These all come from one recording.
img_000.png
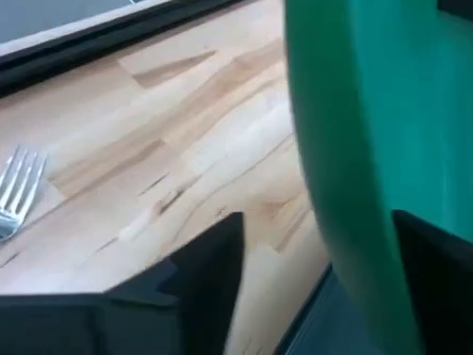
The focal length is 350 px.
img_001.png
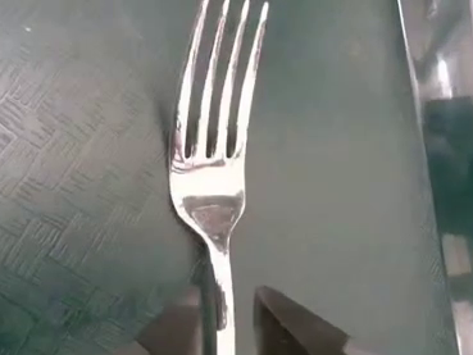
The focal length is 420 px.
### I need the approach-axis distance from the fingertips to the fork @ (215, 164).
0.035 m

